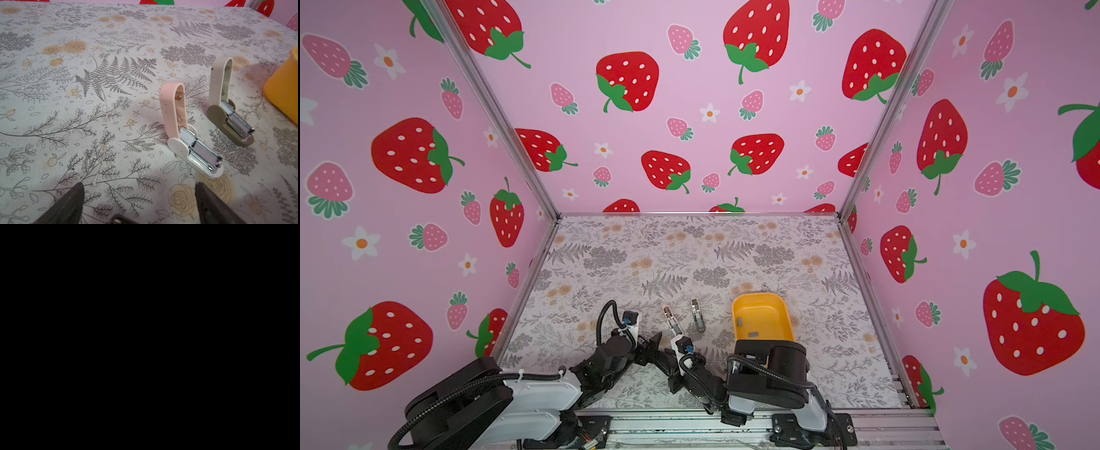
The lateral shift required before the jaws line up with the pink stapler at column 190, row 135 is 0.058 metres right.
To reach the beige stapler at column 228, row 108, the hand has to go right.
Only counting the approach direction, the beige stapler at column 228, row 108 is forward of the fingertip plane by 0.096 metres.
